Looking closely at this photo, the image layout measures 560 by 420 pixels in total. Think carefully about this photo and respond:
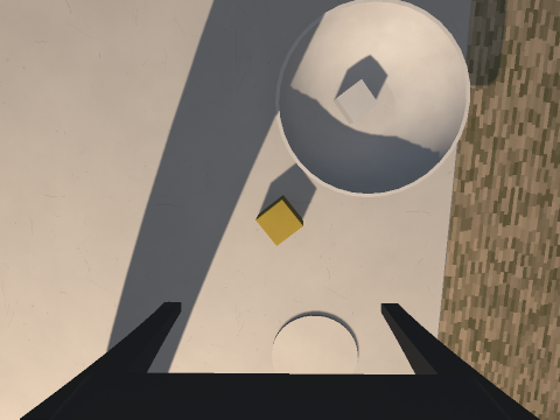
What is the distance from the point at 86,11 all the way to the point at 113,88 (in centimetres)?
7.3

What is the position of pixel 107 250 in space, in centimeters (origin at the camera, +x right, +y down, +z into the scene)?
(-18.1, 4.2, 38.7)

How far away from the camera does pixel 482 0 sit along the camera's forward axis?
1.168 m

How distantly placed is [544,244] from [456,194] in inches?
14.06

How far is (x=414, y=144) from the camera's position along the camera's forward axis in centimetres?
33.9

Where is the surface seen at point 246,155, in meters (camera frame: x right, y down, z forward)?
(-0.033, -0.053, 0.364)

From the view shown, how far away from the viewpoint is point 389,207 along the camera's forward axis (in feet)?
1.205

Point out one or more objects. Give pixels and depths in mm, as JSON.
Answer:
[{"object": "block", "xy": [280, 221], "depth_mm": 342}, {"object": "bowl", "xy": [401, 84], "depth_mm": 342}, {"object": "cube", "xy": [356, 102], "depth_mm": 323}, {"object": "coaster", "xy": [314, 347], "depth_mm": 392}]

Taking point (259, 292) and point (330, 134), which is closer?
point (330, 134)

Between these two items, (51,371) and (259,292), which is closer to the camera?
(259,292)

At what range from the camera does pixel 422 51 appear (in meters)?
0.318

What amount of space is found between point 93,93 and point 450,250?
1257 mm

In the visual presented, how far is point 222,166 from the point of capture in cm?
36.7

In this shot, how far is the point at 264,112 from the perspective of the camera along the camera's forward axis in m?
0.356

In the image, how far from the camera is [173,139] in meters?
0.364

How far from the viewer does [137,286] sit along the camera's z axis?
392mm

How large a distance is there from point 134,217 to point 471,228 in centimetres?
122.6
